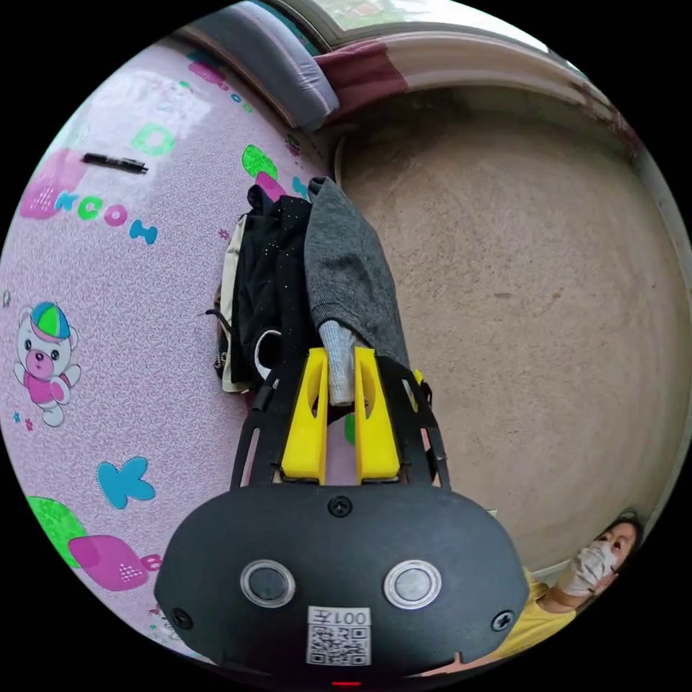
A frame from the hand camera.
(1) Say the depth of the spot at <231, 360>. (in inches) No need to be exact.
Solution: 9 inches
